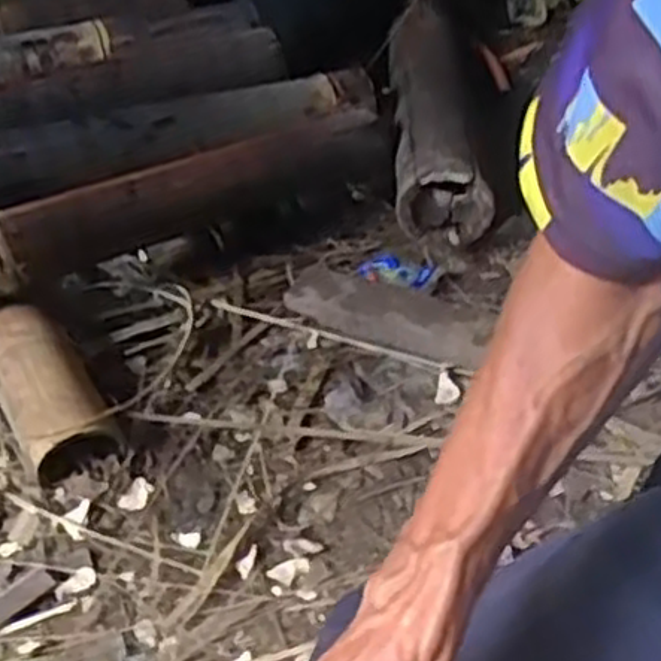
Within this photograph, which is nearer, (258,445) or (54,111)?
(258,445)

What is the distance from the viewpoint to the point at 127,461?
83.0 cm

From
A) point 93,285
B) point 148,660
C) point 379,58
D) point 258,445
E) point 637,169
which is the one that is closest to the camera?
point 637,169

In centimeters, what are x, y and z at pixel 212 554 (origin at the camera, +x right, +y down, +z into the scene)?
(-9.3, 17.8, 78.1)

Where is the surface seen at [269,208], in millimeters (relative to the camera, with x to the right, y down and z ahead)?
(-61, -123, 1023)

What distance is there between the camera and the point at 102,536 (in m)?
0.787

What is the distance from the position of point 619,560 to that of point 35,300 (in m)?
0.615

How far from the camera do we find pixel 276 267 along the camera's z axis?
3.424ft

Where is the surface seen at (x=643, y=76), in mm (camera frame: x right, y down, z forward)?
(103, -83, 327)

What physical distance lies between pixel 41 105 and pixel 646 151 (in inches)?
31.88

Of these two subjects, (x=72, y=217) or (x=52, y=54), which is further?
(x=52, y=54)

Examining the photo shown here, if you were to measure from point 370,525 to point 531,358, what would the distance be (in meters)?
0.418

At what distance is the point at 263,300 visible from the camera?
100.9cm

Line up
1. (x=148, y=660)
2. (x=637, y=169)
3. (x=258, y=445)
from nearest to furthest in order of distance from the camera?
(x=637, y=169) → (x=148, y=660) → (x=258, y=445)

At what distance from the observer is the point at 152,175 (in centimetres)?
95.8

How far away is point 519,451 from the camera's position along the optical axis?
39.8 centimetres

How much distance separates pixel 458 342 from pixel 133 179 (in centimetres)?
33.9

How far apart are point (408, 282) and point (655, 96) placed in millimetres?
685

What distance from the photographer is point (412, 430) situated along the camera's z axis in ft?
2.826

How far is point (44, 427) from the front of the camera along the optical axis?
791mm

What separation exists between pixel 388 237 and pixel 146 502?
0.412m

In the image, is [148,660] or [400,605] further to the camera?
[148,660]

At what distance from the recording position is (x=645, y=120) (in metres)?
0.333
